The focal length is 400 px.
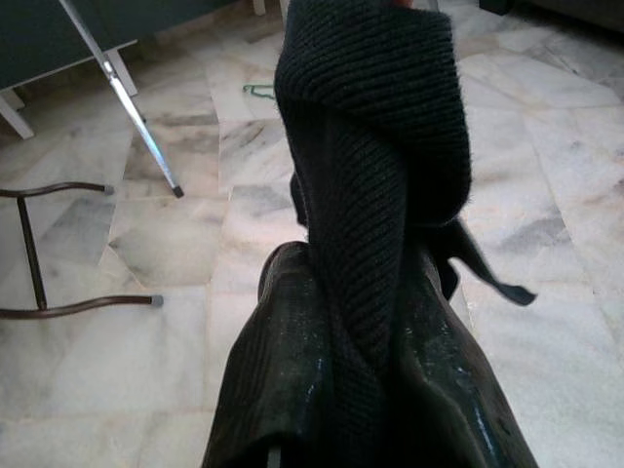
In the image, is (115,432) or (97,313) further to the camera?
(97,313)

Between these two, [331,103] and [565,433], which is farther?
[565,433]

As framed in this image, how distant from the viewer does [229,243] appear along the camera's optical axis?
3.283 feet

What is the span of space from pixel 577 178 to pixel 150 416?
1.17 m

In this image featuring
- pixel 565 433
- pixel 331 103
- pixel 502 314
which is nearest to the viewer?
pixel 331 103

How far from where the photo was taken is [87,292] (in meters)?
0.94

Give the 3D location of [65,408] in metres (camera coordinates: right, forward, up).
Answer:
(-0.511, 0.791, -0.356)

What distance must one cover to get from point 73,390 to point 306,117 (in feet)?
3.16

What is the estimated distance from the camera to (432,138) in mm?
59

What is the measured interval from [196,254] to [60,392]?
400mm

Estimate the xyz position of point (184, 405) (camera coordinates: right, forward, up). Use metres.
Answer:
(-0.263, 0.773, -0.341)

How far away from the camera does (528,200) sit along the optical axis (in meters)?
1.01

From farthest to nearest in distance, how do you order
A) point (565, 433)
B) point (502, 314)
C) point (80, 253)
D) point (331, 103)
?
point (80, 253) → point (502, 314) → point (565, 433) → point (331, 103)

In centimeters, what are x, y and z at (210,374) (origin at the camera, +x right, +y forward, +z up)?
(-22.1, 80.5, -29.2)

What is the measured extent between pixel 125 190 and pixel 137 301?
446 millimetres

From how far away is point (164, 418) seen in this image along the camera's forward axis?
762 mm

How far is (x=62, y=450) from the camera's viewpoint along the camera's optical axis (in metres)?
0.75

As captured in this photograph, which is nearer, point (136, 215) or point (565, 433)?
point (565, 433)

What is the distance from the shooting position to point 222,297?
35.66 inches

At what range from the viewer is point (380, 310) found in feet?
0.19

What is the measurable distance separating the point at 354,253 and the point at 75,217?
4.132 feet

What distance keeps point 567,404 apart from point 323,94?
0.88 meters

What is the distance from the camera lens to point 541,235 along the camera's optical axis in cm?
94.3
